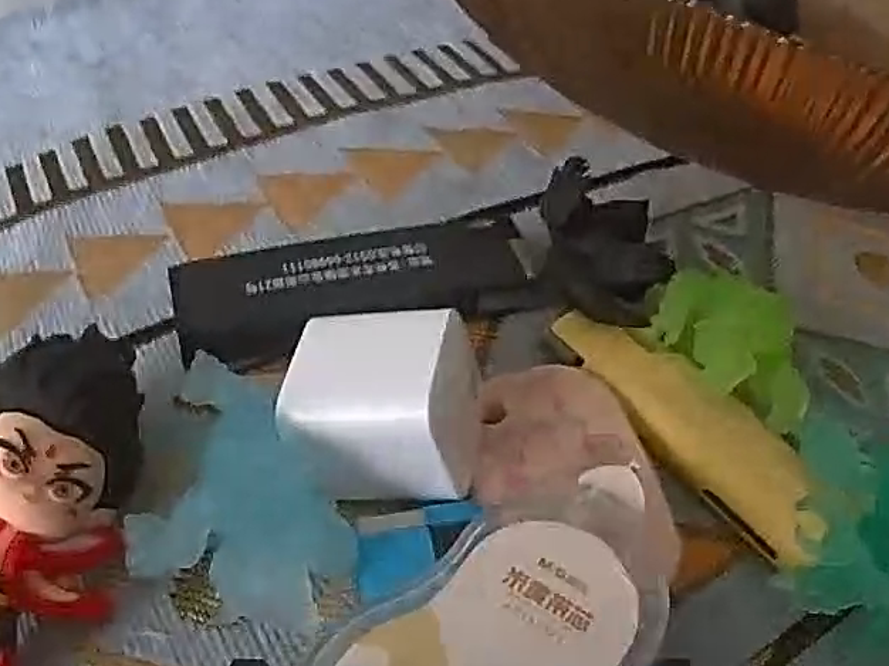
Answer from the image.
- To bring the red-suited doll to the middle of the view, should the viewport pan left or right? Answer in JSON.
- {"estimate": "left"}
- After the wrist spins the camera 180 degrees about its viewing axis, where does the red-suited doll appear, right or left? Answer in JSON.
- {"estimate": "right"}
